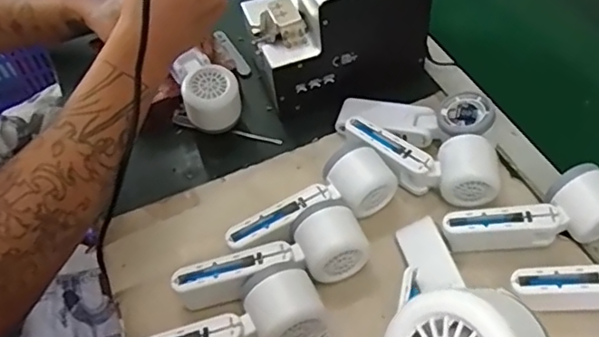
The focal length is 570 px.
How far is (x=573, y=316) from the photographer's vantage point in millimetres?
466

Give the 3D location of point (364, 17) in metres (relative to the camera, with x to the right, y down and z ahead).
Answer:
(0.067, -0.154, 0.571)

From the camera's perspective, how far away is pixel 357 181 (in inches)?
20.67

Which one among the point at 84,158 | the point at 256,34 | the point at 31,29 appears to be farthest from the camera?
the point at 31,29

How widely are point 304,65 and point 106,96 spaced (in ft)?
0.669

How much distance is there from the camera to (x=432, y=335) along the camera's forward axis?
0.217 meters

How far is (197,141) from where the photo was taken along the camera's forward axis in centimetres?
63.4

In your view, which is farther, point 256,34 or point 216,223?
point 256,34

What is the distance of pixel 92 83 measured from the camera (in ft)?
1.628

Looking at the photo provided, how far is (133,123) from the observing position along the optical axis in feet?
1.649

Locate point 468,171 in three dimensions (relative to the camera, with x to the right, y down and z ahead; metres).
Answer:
(0.161, 0.003, 0.526)

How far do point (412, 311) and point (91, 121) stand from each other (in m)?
0.351

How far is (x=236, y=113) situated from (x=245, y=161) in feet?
0.175

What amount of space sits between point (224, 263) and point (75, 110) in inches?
6.99

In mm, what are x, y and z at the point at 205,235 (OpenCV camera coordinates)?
(-90, 64, 562)

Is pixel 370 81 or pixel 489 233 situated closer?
pixel 489 233

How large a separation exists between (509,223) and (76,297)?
514mm

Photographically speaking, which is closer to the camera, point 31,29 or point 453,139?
point 453,139

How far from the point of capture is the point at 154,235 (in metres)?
0.565

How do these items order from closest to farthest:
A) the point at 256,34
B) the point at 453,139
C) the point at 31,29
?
the point at 453,139 < the point at 256,34 < the point at 31,29

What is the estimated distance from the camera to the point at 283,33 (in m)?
0.604

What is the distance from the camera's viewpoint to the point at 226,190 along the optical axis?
597mm

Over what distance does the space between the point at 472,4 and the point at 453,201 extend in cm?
123.4
